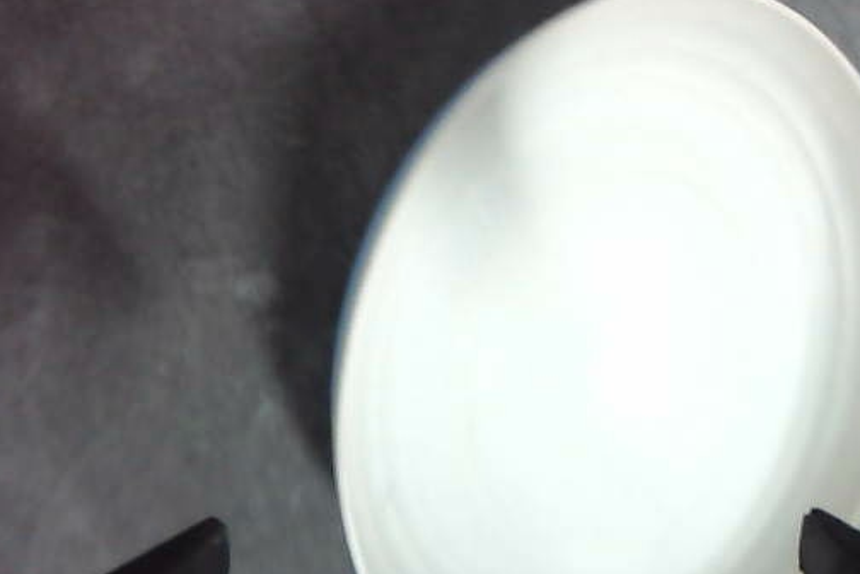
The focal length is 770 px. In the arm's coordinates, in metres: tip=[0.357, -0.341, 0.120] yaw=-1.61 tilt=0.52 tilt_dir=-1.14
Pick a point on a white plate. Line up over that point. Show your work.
White plate: pixel (632, 339)
Spot straight below the gripper: (382, 433)
Error right in the picture: about 0.078 m
Error up in the picture: about 0.019 m
Picture right, in the arm's axes = (cos(yaw), sin(yaw)) = (cos(-1.61), sin(-1.61)) = (-0.039, -0.999)
Picture up, in the arm's axes = (-sin(yaw), cos(yaw)) = (0.999, -0.039)
Move = error right * picture right + error up * picture up = 0.078 * (-0.039, -0.999) + 0.019 * (0.999, -0.039) = (0.016, -0.079) m
Goal = tip + move = (0.357, -0.341) + (0.016, -0.079) = (0.373, -0.420) m
Distance to move = sqrt(0.016^2 + (-0.079)^2) = 0.081 m
Lined up before the move (within 0.02 m)? 0.081 >= 0.02, so no
